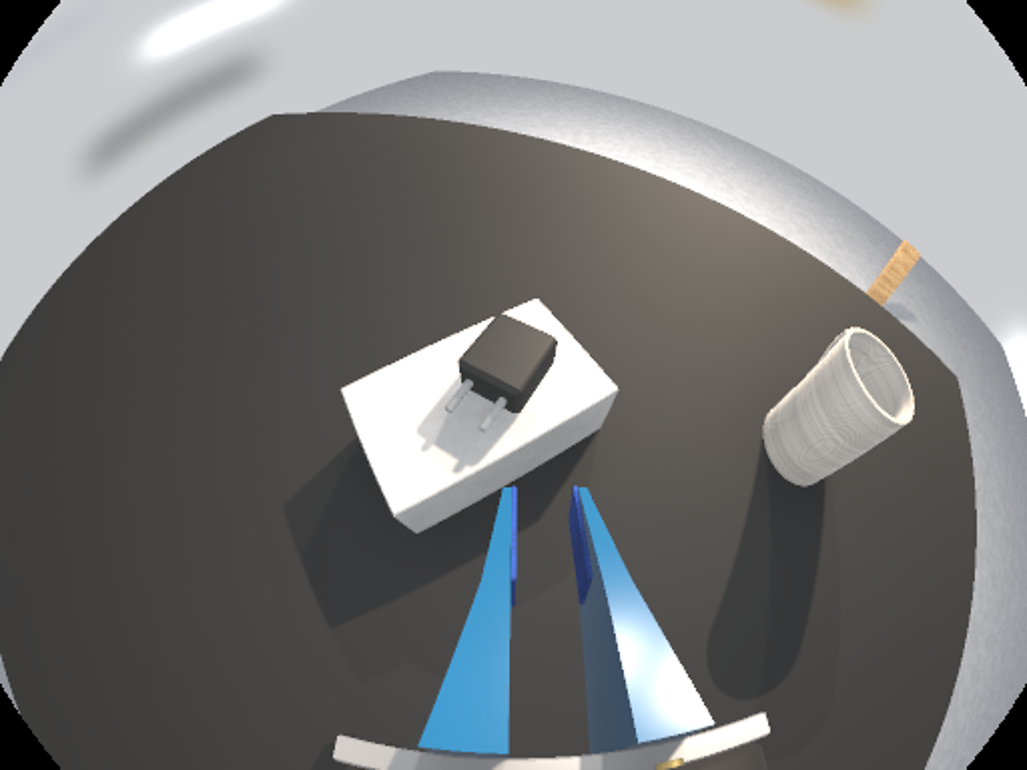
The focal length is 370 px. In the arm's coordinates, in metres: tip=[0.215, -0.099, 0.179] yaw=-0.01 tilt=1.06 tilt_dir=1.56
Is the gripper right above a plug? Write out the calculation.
Plug: pixel (504, 365)
Where the gripper would land if lowered straight down: (528, 542)
Error right in the picture ≈ -0.015 m
Error up in the picture ≈ 0.069 m
Picture right, in the arm's axes = (cos(yaw), sin(yaw)) = (cos(-0.01), sin(-0.01)) = (1.000, -0.010)
Picture up, in the arm's axes = (-sin(yaw), cos(yaw)) = (0.010, 1.000)
Move = error right × picture right + error up × picture up = -0.015 × (1.000, -0.010) + 0.069 × (0.010, 1.000) = (-0.014, 0.069) m
Goal = tip + move = (0.215, -0.099) + (-0.014, 0.069) = (0.201, -0.030) m
Length of the move = √((-0.014)² + 0.069²) = 0.070 m
Lined up (within 0.02 m)? 0.070 ≥ 0.02, so no
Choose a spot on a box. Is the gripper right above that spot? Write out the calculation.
Box: pixel (452, 448)
Where the gripper would land if lowered straight down: (528, 542)
Error right in the picture ≈ -0.038 m
Error up in the picture ≈ 0.038 m
Picture right, in the arm's axes = (cos(yaw), sin(yaw)) = (cos(-0.01), sin(-0.01)) = (1.000, -0.010)
Picture up, in the arm's axes = (-sin(yaw), cos(yaw)) = (0.010, 1.000)
Move = error right × picture right + error up × picture up = -0.038 × (1.000, -0.010) + 0.038 × (0.010, 1.000) = (-0.038, 0.038) m
Goal = tip + move = (0.215, -0.099) + (-0.038, 0.038) = (0.177, -0.061) m
Length of the move = √((-0.038)² + 0.038²) = 0.054 m
Lined up (within 0.02 m)? 0.054 ≥ 0.02, so no
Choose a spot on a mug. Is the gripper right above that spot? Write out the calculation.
Mug: pixel (839, 410)
Where the gripper would land if lowered straight down: (528, 542)
Error right in the picture ≈ 0.177 m
Error up in the picture ≈ 0.044 m
Picture right, in the arm's axes = (cos(yaw), sin(yaw)) = (cos(-0.01), sin(-0.01)) = (1.000, -0.010)
Picture up, in the arm's axes = (-sin(yaw), cos(yaw)) = (0.010, 1.000)
Move = error right × picture right + error up × picture up = 0.177 × (1.000, -0.010) + 0.044 × (0.010, 1.000) = (0.177, 0.042) m
Goal = tip + move = (0.215, -0.099) + (0.177, 0.042) = (0.392, -0.057) m
Length of the move = √(0.177² + 0.042²) = 0.182 m
Lined up (within 0.02 m)? 0.182 ≥ 0.02, so no
